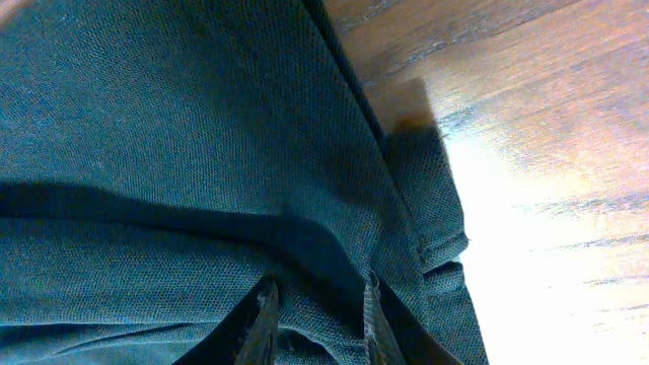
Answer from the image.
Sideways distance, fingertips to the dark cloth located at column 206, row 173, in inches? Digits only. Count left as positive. 1.4
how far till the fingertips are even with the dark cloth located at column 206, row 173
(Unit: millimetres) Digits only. 20
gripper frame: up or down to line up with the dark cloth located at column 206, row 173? up
